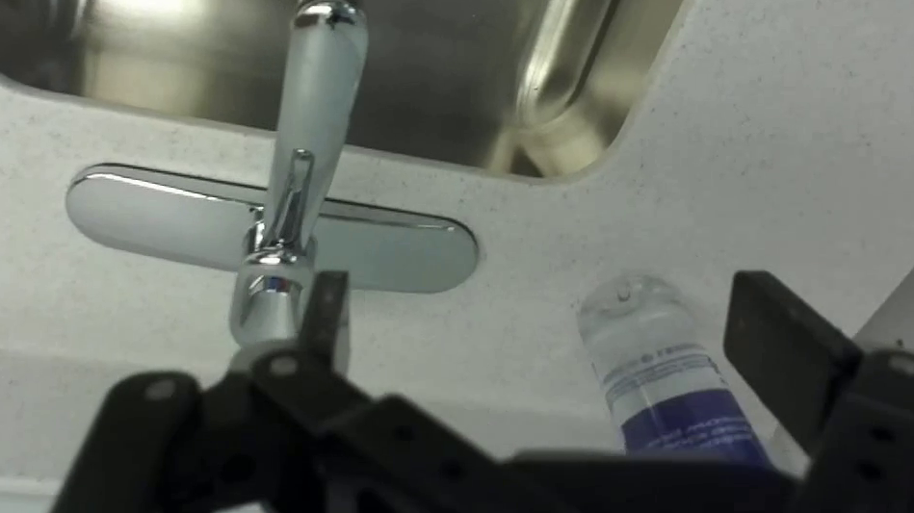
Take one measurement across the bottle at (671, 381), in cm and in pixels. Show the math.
Actual span: about 7.5 cm
Edges: (611, 414), (712, 360)
Span in the image = sqrt((712 - 611)^2 + (414 - 360)^2) = 115 px
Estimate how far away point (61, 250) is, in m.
0.45
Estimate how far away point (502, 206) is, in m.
0.45
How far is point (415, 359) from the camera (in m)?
0.53
